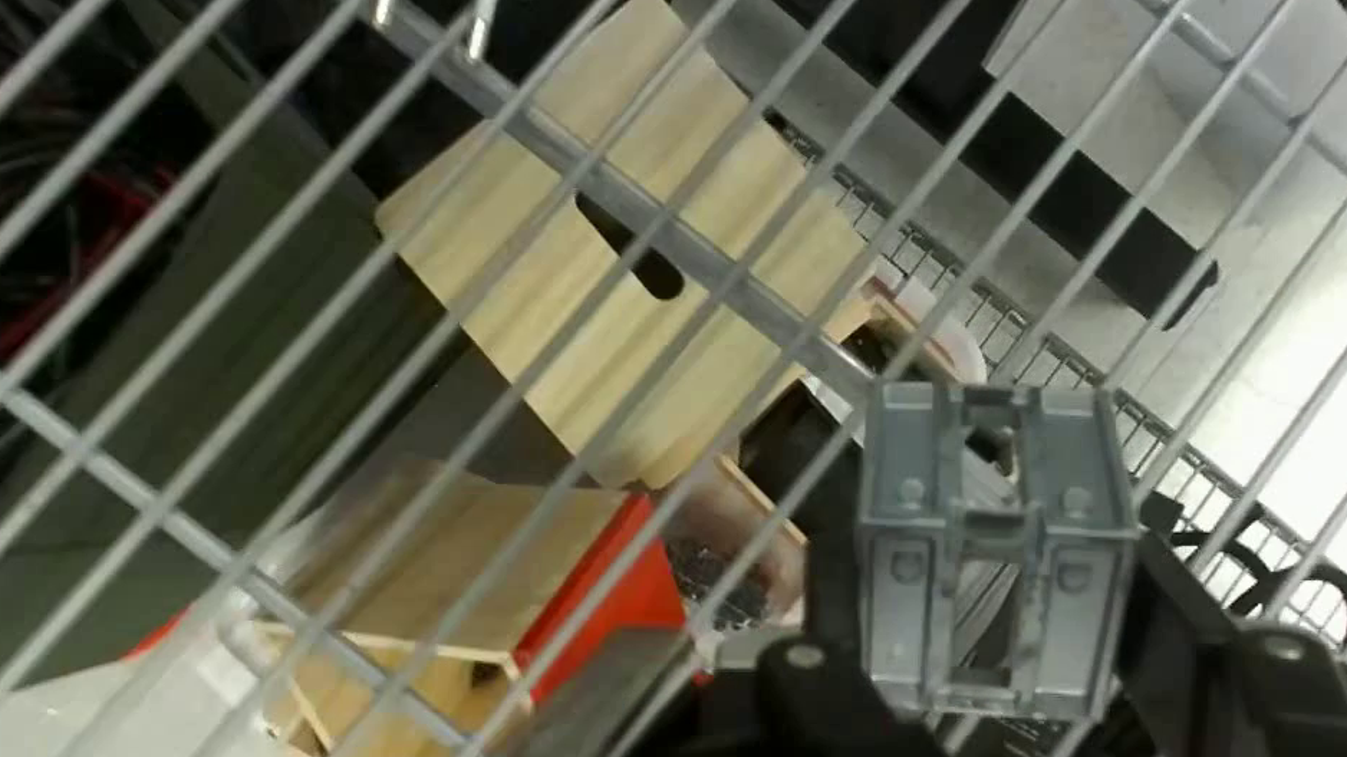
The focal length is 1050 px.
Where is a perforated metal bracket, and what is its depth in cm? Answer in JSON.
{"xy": [1057, 527], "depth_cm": 16.6}
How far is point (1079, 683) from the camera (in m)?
0.177
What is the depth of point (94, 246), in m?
0.392
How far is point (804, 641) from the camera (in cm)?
12.8
